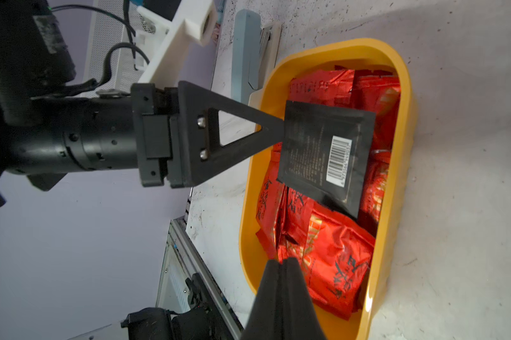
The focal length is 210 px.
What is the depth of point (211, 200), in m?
0.470
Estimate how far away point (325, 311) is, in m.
0.203
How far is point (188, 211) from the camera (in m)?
0.559
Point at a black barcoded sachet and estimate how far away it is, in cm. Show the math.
Pixel: (326, 142)
Endpoints: (316, 201), (331, 106)
Apparent size = √((331 - 316)² + (201 - 106)²) = 96 px
Actual size ≈ 7.8 cm
Distance from the camera = focal length · actual size / apparent size = 210 · 7.8 / 96 = 17.1 cm
